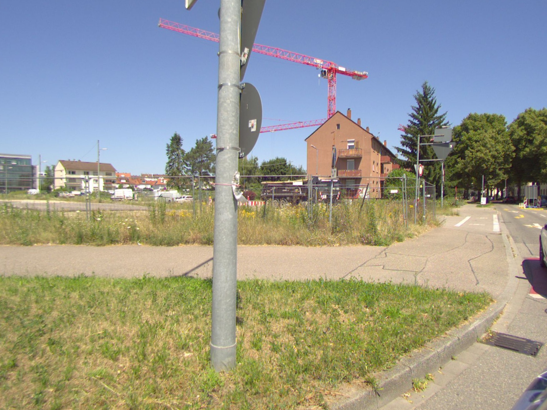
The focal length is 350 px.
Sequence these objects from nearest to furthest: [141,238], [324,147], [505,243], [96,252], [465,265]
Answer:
[465,265] < [96,252] < [141,238] < [505,243] < [324,147]

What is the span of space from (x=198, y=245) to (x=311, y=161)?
145 feet

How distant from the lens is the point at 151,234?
9.85 metres

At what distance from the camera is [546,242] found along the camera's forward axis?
7.61 metres

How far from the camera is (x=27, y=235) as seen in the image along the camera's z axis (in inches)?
388

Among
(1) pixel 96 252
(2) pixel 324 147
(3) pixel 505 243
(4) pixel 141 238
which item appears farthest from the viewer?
(2) pixel 324 147

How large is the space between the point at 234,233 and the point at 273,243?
114cm

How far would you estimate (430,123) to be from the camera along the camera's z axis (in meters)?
55.5

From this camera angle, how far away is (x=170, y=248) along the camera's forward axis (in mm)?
9272

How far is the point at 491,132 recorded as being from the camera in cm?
6320

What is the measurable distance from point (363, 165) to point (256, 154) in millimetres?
23662

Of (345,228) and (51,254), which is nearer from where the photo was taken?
(51,254)

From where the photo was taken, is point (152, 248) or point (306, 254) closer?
point (306, 254)

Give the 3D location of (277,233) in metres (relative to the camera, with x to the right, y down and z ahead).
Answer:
(0.10, 0.76, 10.05)

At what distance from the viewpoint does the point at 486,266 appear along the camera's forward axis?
780 cm

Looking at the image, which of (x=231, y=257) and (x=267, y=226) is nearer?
(x=231, y=257)

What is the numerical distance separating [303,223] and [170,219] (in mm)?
4545

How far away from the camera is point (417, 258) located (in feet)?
27.4

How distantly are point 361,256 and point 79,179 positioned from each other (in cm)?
891

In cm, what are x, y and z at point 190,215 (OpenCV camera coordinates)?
(-260, 32, 1103)

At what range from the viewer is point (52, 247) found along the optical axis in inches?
363

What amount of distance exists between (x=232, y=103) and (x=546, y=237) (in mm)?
7935

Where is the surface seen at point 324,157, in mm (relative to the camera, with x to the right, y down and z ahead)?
(7462, -6601, 51771)
